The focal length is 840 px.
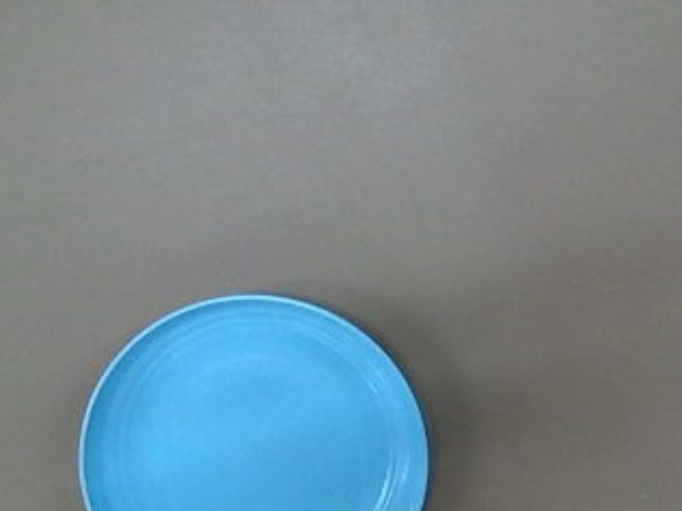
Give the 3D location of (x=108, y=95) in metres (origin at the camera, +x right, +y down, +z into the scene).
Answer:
(-0.130, -0.090, 0.482)

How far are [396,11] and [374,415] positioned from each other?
23.1 centimetres

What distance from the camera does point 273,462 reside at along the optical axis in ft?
1.614

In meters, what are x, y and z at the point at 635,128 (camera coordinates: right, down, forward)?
(0.171, -0.074, 0.478)

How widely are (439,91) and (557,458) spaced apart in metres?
0.230

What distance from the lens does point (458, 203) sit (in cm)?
48.4

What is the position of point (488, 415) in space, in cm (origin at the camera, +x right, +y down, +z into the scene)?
(8.9, 9.6, 49.5)

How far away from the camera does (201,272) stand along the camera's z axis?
0.490 metres

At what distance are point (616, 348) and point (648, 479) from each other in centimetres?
8.6

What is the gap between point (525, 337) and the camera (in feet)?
1.608

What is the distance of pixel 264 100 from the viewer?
18.91 inches

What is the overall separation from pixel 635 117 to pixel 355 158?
16.4 centimetres

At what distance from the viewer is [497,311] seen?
0.489m

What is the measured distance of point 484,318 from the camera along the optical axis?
489 millimetres

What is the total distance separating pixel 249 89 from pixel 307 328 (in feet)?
0.458

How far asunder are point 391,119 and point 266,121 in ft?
0.233

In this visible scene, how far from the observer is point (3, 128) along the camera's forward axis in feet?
1.589

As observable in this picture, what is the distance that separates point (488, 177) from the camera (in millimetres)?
482
